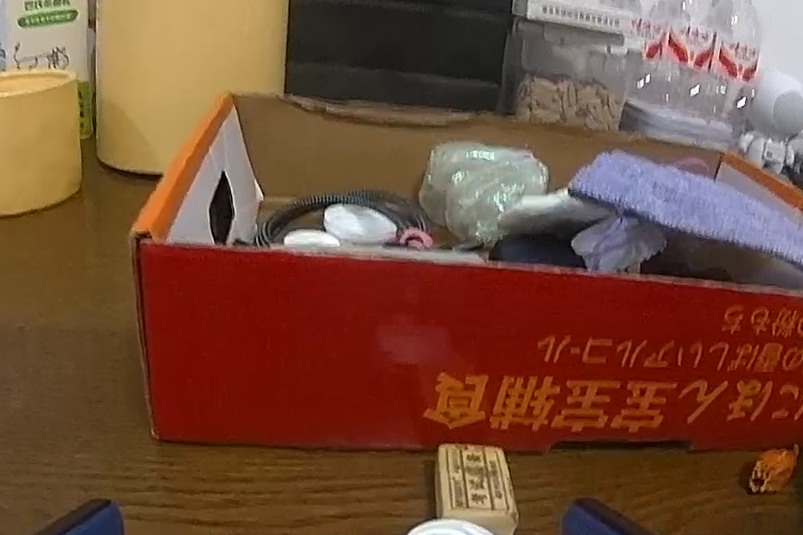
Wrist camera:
Planning a pinch grasp on the small beige rectangular block: how wide is it? about 2.3 centimeters
please estimate depth for the red box about 19.7 centimeters
distance camera the small beige rectangular block about 20.0 centimeters
